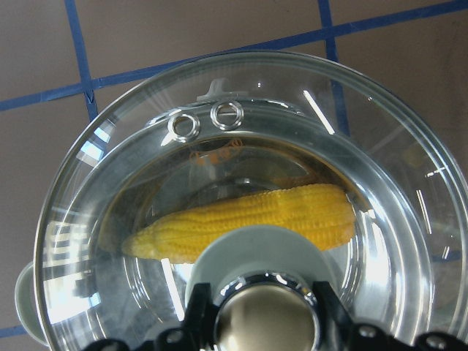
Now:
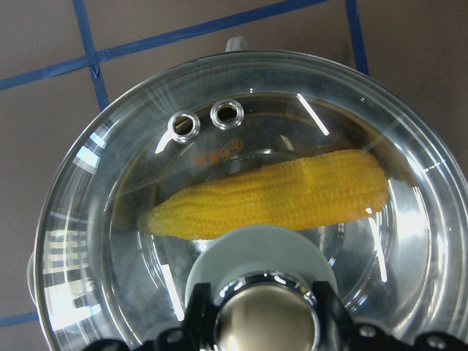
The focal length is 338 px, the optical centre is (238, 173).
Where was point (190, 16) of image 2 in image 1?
[181, 50]
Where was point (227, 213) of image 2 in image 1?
[206, 240]
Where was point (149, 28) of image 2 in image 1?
[142, 59]
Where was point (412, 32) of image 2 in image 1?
[386, 74]
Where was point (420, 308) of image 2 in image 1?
hidden
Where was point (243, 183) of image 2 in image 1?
[222, 212]
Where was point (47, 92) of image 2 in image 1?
[43, 115]
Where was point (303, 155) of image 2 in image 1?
[279, 186]
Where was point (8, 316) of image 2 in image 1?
out of view
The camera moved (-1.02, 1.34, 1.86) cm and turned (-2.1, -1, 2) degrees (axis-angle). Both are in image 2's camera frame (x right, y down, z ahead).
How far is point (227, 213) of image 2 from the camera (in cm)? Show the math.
Match in image 1: (206, 240)
Lens distortion: small
With the camera's turn undone = (206, 240) rotated by (2.1, 1, -2) degrees = (214, 228)
Parallax in y = 228 - 213 = 15 px
Pixels from centre = 228 - 173 = 55 px
Depth = (focal length * move down - pixels from centre * move ahead) / parallax = (338 * 1.34 - 55 * 1.86) / 15 = (452.92 - 102.3) / 15 = 350.62 / 15 = 23.4 cm
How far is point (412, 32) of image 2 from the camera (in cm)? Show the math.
Match in image 1: (386, 74)
Lens distortion: small
With the camera's turn undone = (386, 74) rotated by (2.1, 1, -2) degrees = (391, 54)
Parallax in y = 54 - 32 = 22 px
Pixels from centre = 54 - 173 = -119 px
Depth = (focal length * move down - pixels from centre * move ahead) / parallax = (338 * 1.34 - (-119) * 1.86) / 22 = (452.92 - (-221.34)) / 22 = 674.26 / 22 = 30.6 cm
